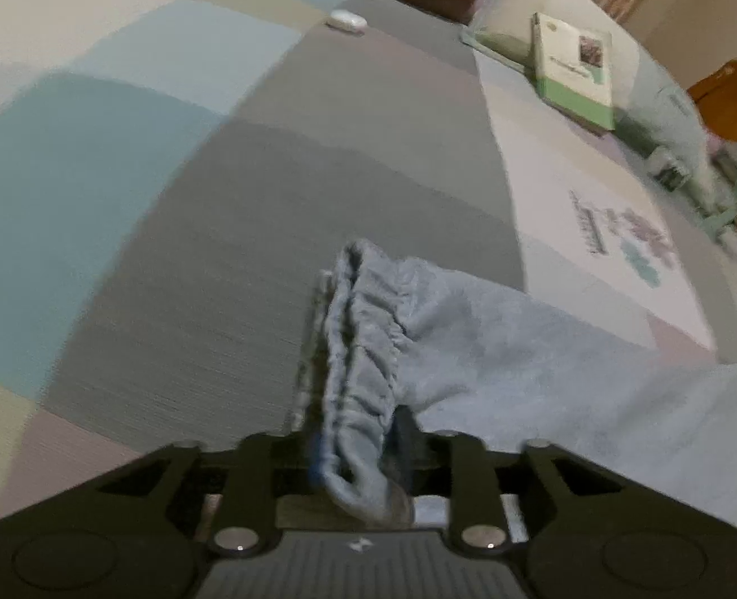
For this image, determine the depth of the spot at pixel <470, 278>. 23.7 cm
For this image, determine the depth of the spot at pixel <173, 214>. 21.0 cm
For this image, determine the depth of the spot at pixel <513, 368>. 22.0 cm
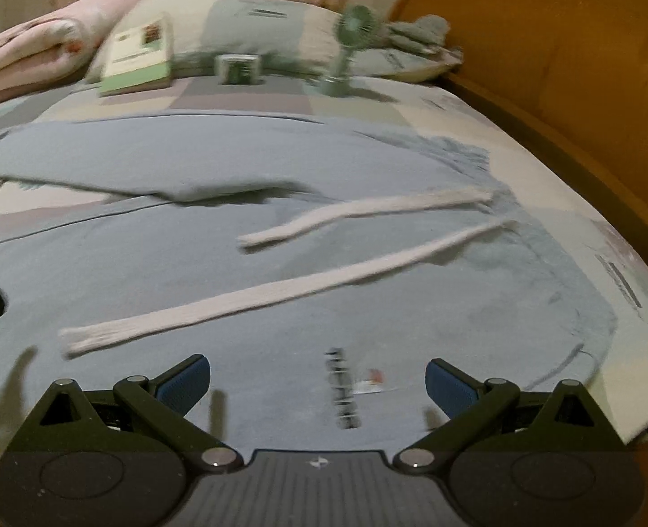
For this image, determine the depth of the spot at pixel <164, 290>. 20.5 cm
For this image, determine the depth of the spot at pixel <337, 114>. 52.3 cm
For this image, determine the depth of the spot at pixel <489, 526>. 3.5 cm
